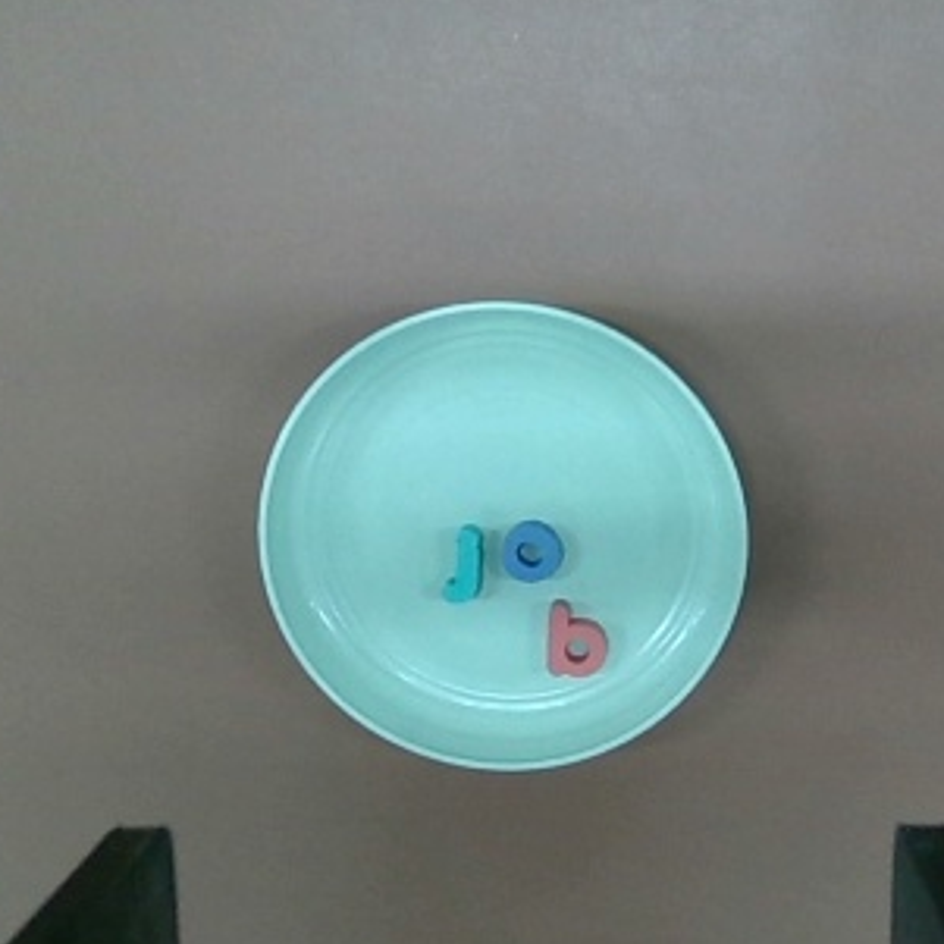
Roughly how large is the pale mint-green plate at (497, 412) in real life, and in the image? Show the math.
Real span ≈ 19.9 cm
Edges: (261, 537), (747, 537)
Apparent span = 747 − 261 = 486 px
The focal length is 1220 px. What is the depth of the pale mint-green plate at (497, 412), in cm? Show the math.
Depth = focal length × real span / apparent span = 1220 × 19.9 / 486 = 50.0 cm
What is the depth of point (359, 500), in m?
0.512
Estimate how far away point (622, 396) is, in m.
0.500
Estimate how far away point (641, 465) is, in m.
0.506
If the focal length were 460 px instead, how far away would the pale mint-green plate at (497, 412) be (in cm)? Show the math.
Depth = focal length × real span / apparent span = 460 × 19.9 / 486 = 18.8 cm
